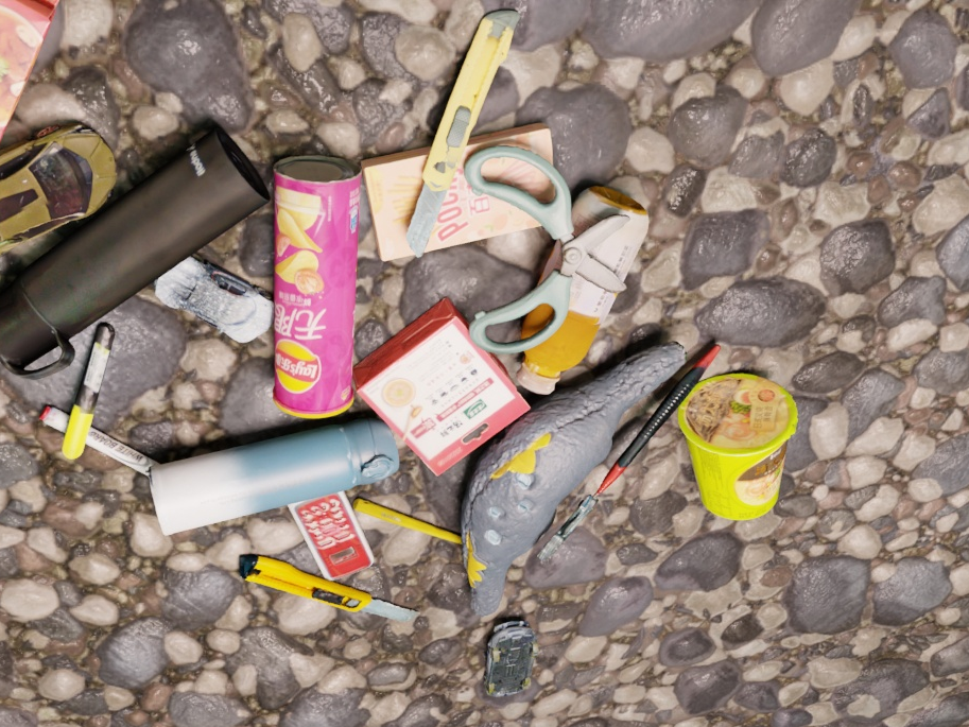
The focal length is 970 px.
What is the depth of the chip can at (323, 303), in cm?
80.7
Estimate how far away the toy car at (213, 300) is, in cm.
81.5
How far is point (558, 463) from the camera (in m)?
0.900
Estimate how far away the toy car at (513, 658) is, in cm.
111.5
